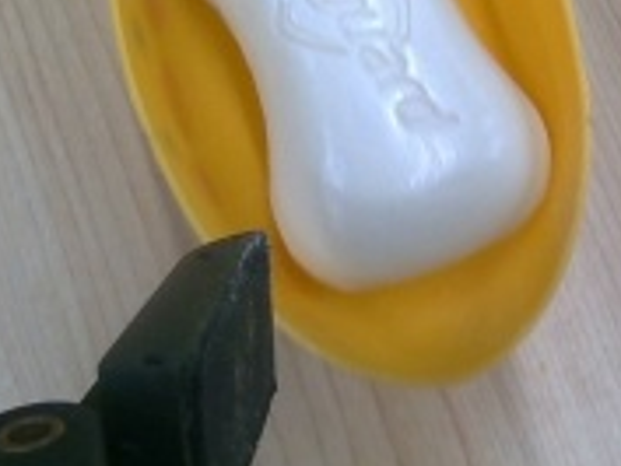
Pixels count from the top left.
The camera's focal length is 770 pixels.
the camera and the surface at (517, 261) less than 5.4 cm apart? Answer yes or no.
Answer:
no
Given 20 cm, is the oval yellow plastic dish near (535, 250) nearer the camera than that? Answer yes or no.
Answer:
yes
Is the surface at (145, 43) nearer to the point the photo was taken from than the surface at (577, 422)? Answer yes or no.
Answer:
yes
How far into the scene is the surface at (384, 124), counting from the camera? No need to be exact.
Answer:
That's 13 cm.
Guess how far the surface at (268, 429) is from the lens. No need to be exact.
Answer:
That's 18 cm.
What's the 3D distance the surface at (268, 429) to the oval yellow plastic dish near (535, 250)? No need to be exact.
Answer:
8 cm
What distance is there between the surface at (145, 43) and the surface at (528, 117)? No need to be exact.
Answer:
It's about 7 cm.
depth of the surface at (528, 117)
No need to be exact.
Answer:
Approximately 13 cm.
